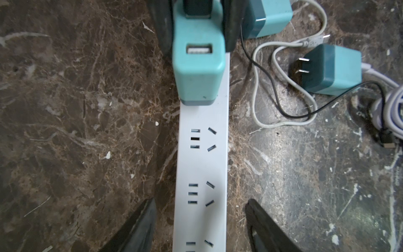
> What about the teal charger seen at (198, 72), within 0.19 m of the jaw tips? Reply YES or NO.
YES
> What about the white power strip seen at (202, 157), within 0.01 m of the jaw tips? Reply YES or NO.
NO
